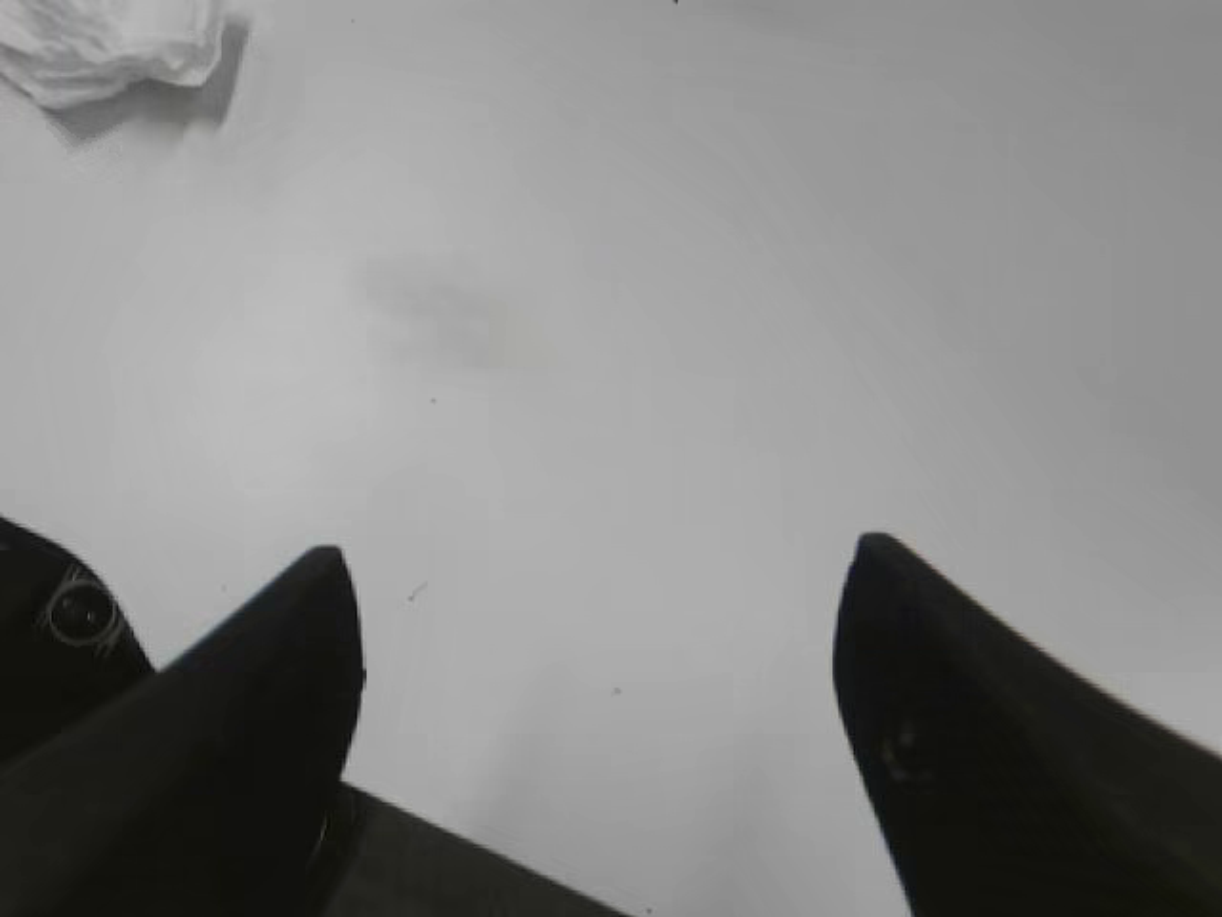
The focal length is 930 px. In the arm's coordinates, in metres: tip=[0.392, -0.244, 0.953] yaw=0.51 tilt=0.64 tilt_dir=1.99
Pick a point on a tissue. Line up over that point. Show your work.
Tissue: pixel (69, 52)
Spot straight below the gripper: (554, 621)
Offset right in the image ≈ -0.144 m
Offset up in the image ≈ 0.163 m
Image right, in the arm's axes = (cos(yaw), sin(yaw)) = (cos(0.51), sin(0.51)) = (0.873, 0.488)
Image up, in the arm's axes = (-sin(yaw), cos(yaw)) = (-0.488, 0.873)
Move = offset right × image right + offset up × image up = -0.144 × (0.873, 0.488) + 0.163 × (-0.488, 0.873) = (-0.205, 0.072) m
Goal = tip + move = (0.392, -0.244) + (-0.205, 0.072) = (0.187, -0.172) m
Length of the move = √((-0.205)² + 0.072²) = 0.217 m
Already lined up (within 0.02 m)? 0.217 ≥ 0.02, so no
